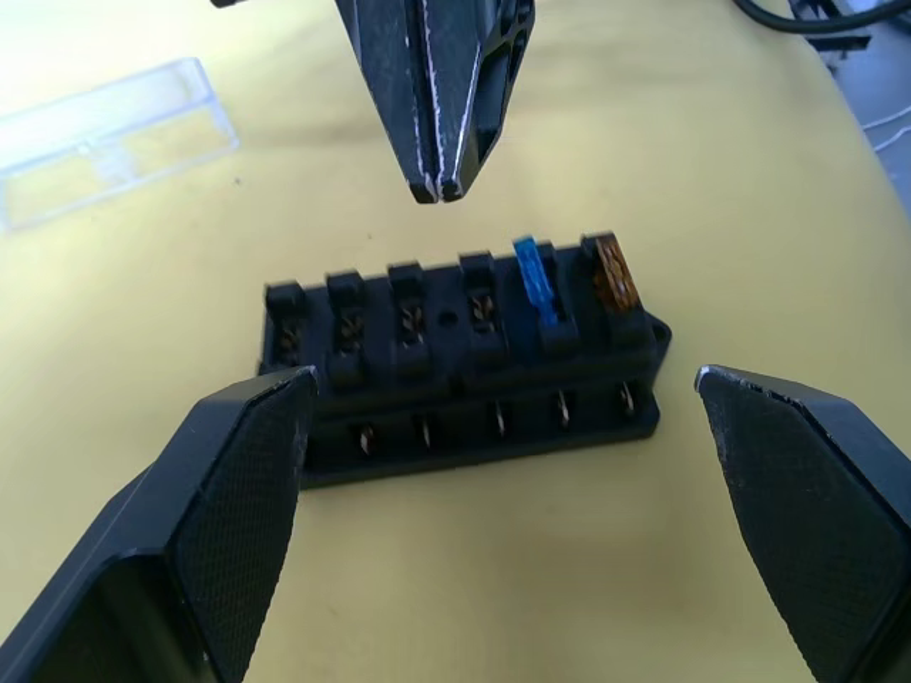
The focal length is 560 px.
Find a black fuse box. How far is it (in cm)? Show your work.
Location: (444, 370)
Edge pixels: (451, 264), (482, 461)
Span in pixels = √((482 − 451)² + (461 − 264)²) = 199 px
True span ≈ 4.8 cm
Distance = focal length × true span ÷ span in pixels = 560 × 4.8 ÷ 199 = 13.5 cm
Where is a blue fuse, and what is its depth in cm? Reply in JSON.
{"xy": [535, 283], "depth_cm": 12.9}
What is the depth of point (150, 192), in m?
0.22
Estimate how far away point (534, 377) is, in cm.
12.4
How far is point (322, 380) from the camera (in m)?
0.13
